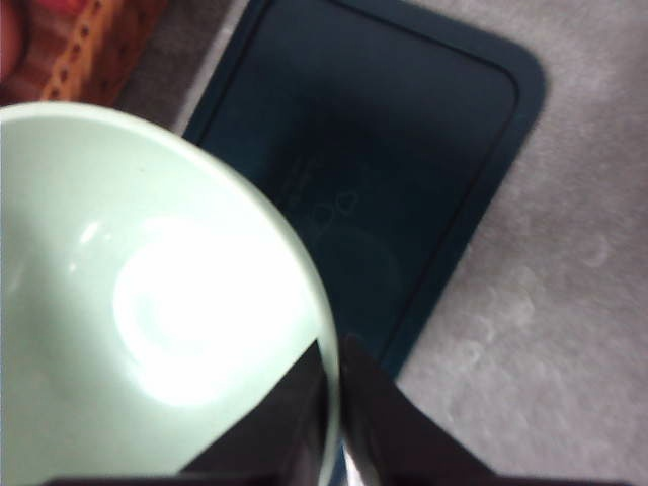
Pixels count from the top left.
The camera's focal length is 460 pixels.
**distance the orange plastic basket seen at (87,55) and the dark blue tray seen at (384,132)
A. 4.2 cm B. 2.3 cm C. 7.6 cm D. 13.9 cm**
D. 13.9 cm

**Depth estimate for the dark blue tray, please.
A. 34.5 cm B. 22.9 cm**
B. 22.9 cm

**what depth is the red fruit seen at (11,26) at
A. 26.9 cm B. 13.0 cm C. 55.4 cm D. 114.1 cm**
A. 26.9 cm

